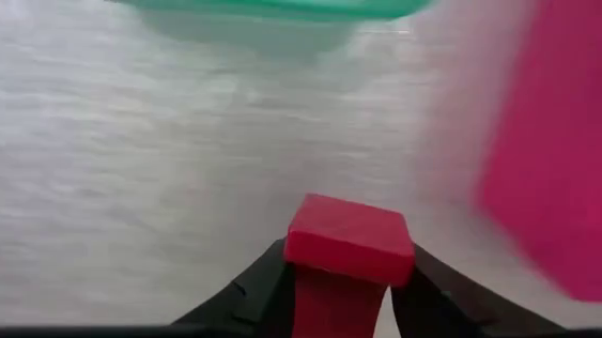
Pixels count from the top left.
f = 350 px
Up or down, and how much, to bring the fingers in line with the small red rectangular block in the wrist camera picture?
Up: 1.6 cm.
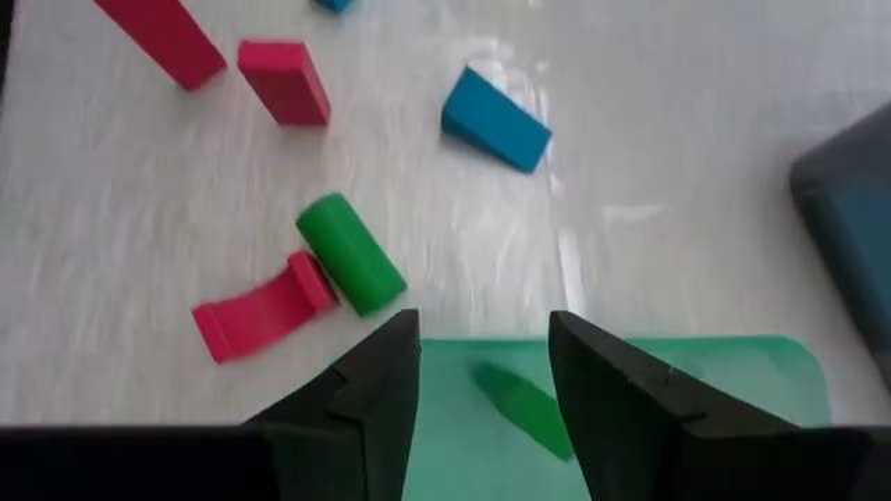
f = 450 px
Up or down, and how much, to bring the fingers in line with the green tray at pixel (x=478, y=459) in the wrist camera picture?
Down: 13.3 cm.
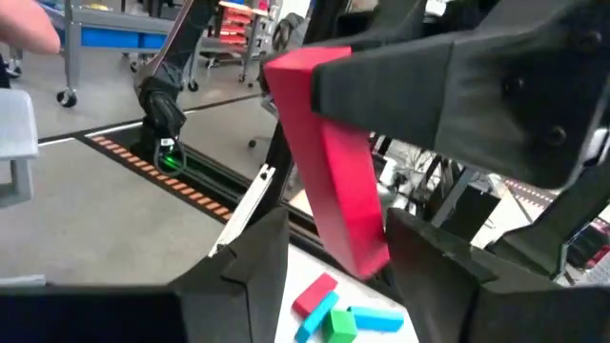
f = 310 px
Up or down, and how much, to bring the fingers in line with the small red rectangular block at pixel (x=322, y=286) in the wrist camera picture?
Down: 23.1 cm.
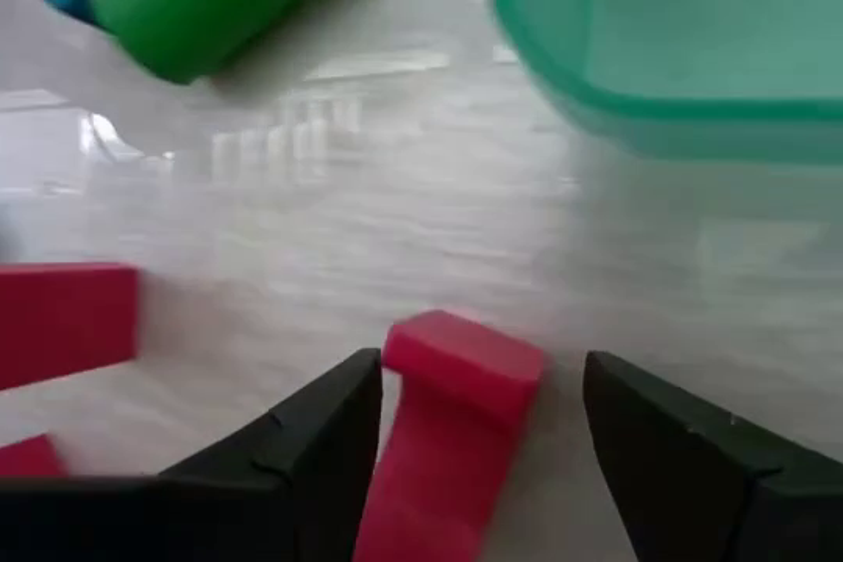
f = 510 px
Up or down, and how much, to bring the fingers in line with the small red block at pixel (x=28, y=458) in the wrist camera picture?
Down: 6.3 cm.
